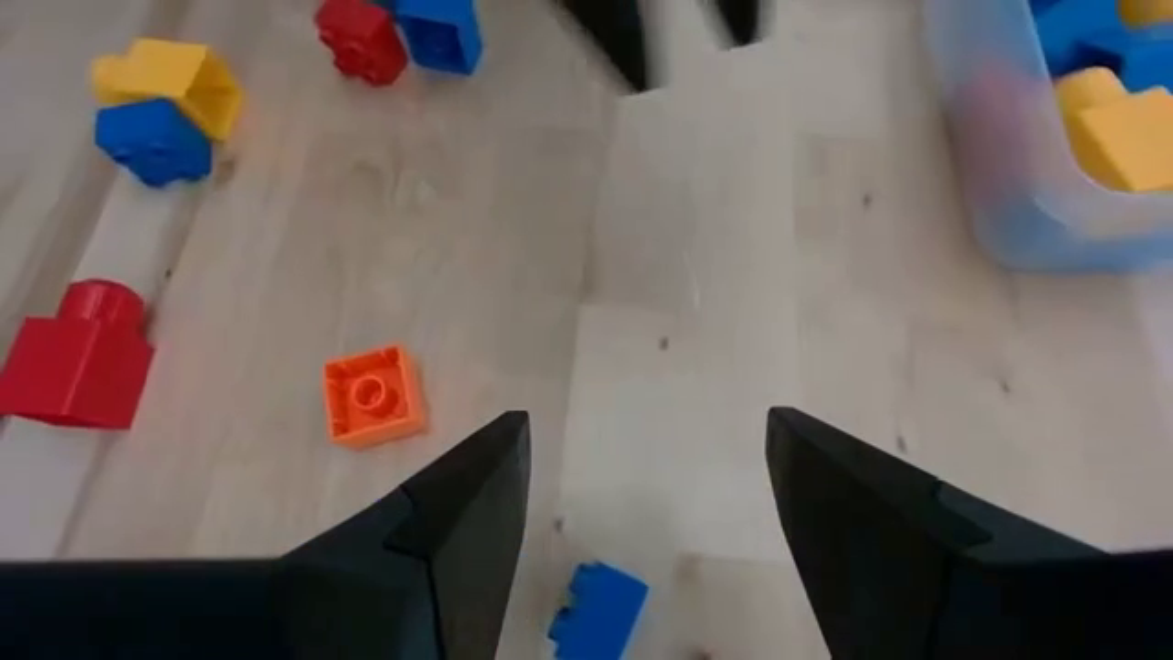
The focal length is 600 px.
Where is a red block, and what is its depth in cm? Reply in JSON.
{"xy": [79, 358], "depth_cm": 22.3}
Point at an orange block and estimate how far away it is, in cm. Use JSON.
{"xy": [376, 413], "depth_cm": 22.4}
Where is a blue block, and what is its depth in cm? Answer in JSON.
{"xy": [149, 136], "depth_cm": 25.9}
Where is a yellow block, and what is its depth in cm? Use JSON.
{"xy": [169, 70], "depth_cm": 27.1}
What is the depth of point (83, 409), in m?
0.224
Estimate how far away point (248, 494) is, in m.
0.234
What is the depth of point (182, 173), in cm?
28.2
